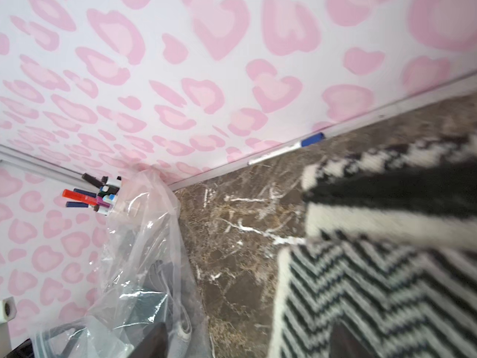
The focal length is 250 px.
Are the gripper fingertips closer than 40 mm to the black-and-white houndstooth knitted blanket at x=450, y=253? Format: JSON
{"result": false}
